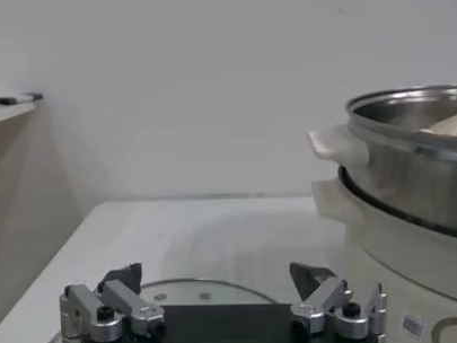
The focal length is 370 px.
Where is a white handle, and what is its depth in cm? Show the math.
Pixel: (337, 147)
Edges: (313, 145), (366, 145)
Span in pixels = 366 - 313 = 53 px
Physical span: about 4.7 cm
Depth = focal length * physical span / span in pixels = 370 * 4.7 / 53 = 32.8 cm
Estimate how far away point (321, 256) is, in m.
0.511
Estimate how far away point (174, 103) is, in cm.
67.1
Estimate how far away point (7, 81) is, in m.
0.687
